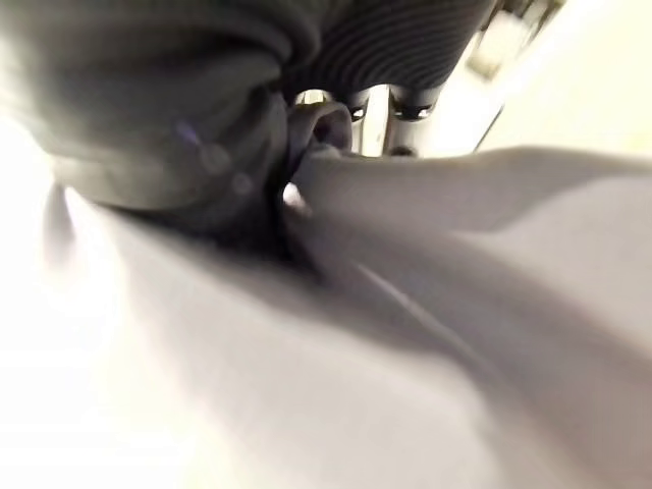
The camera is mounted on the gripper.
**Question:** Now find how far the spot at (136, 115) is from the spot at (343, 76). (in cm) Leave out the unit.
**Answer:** 6.1

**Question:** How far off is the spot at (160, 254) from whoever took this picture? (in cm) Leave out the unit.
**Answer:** 8.8

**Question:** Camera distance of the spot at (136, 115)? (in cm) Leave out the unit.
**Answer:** 6.4

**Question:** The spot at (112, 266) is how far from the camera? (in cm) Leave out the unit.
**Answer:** 8.7

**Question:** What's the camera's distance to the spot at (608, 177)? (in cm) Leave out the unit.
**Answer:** 8.3

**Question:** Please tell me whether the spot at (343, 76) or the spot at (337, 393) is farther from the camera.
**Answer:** spot at (343, 76)

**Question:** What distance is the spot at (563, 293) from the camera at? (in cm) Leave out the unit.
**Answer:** 8.1

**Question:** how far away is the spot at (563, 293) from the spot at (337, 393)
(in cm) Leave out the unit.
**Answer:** 6.2

